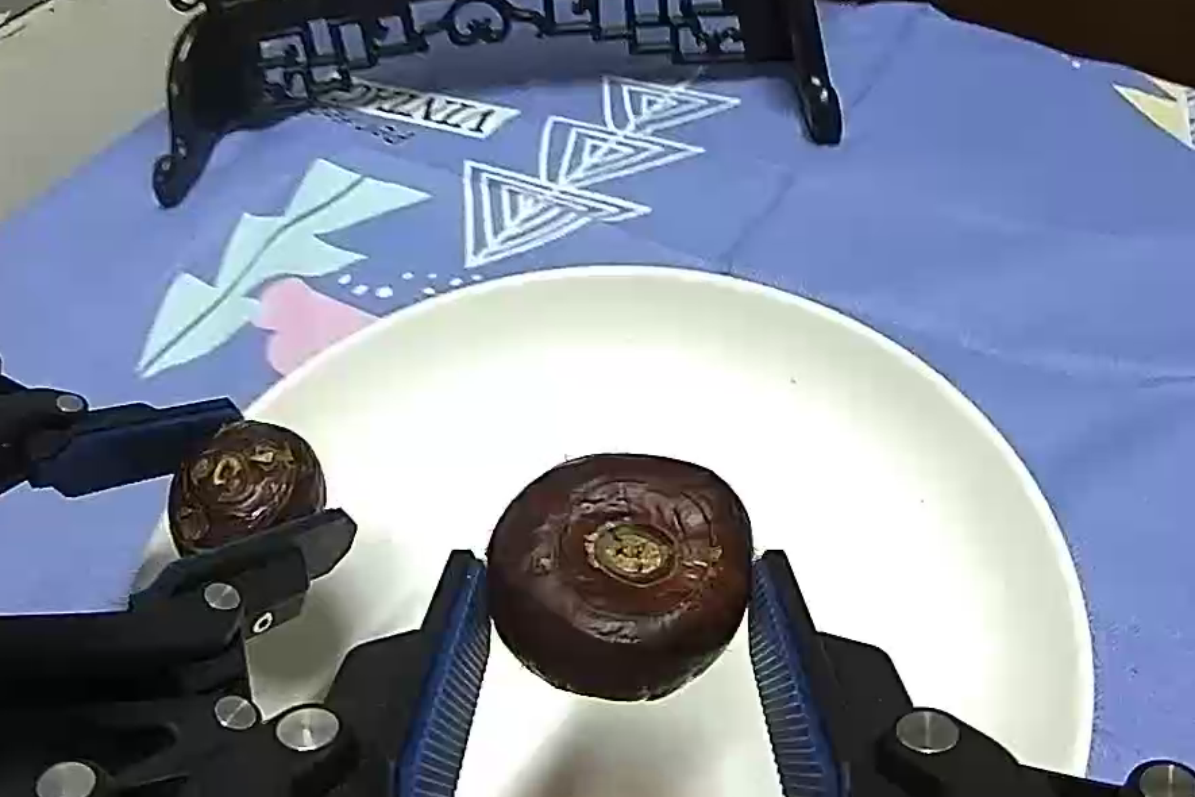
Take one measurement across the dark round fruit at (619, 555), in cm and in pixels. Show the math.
Physical size ≈ 3.7 cm
Endpoints: (619, 455), (619, 699)
Size in pixels = 699 - 455 = 244 px
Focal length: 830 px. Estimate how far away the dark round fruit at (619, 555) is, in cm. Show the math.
Distance = focal length * physical size / size in pixels = 830 * 3.7 / 244 = 12.6 cm
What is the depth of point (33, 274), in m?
0.391
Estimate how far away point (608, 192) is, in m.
0.389
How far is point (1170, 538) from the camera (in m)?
0.220
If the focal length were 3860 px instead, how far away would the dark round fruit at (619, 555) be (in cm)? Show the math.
Distance = focal length * physical size / size in pixels = 3860 * 3.7 / 244 = 58.5 cm
